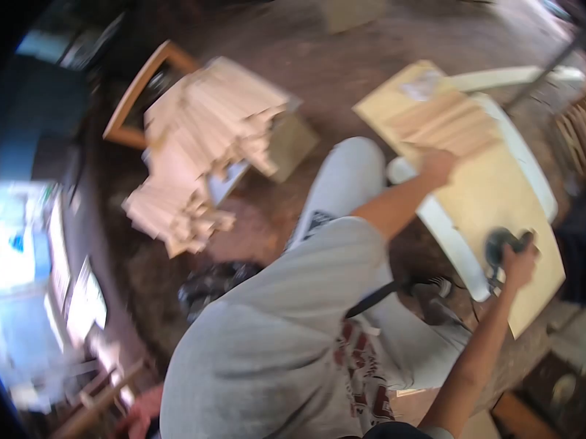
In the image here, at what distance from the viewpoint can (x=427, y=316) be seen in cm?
63.7

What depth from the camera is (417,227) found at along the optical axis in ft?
2.85

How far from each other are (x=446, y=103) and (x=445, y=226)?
1.182 feet

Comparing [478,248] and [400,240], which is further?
[400,240]

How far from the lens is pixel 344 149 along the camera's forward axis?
0.48 m

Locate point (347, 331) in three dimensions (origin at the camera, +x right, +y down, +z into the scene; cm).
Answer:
(9.8, 20.6, 36.8)

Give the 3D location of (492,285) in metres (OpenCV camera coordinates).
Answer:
(0.559, 0.182, 0.426)

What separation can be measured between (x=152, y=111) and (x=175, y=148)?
0.34 meters

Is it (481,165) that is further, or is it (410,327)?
(481,165)

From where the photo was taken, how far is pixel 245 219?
46.12 inches

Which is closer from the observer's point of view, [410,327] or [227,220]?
[410,327]

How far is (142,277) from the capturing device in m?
0.90

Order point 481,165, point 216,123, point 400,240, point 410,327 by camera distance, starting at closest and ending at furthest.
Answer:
point 410,327, point 481,165, point 216,123, point 400,240

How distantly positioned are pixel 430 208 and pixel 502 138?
1.215 ft

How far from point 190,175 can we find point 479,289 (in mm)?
966

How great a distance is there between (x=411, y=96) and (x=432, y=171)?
0.24m

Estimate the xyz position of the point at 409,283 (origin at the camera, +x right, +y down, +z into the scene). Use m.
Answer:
(0.498, 0.277, 0.849)

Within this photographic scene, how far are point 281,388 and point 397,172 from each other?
1.853ft

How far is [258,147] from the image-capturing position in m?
0.59

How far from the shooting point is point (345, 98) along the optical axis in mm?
1118

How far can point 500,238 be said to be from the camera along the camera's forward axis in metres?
0.40

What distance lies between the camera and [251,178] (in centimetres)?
116.8

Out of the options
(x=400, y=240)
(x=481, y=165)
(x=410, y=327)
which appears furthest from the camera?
(x=400, y=240)
